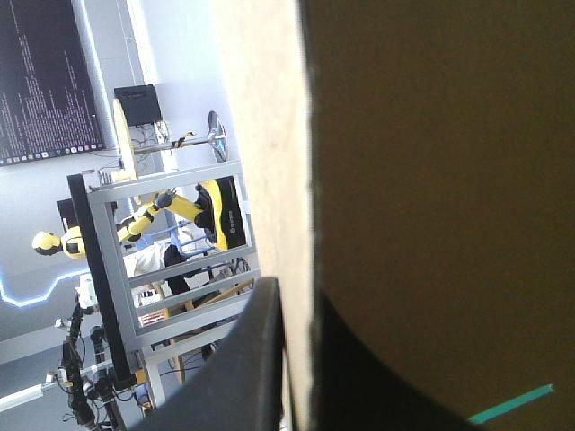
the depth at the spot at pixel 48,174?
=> ~3.65 meters.
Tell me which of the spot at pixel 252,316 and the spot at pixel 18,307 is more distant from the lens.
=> The spot at pixel 18,307.
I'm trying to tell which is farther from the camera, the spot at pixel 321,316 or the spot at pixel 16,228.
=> The spot at pixel 16,228.
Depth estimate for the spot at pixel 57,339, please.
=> ~3.91 meters.
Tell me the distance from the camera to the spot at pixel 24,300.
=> ~3.76 meters.
